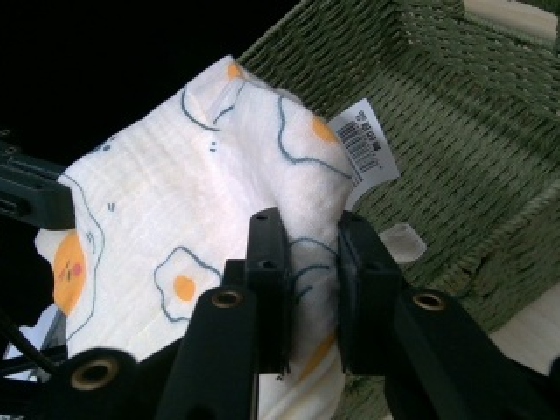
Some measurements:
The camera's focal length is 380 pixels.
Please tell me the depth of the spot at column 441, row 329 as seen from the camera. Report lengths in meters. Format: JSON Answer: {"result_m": 0.061}
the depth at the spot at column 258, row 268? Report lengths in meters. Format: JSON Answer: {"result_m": 0.075}
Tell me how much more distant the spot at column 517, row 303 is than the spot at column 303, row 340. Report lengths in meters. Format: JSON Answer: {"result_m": 0.153}
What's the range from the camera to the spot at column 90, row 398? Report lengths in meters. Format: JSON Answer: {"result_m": 0.048}
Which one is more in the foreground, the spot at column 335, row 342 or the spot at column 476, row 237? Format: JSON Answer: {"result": "spot at column 335, row 342"}
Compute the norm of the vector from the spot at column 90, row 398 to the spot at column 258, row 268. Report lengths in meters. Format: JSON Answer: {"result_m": 0.036}
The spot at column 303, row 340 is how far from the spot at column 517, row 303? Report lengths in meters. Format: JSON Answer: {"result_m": 0.209}
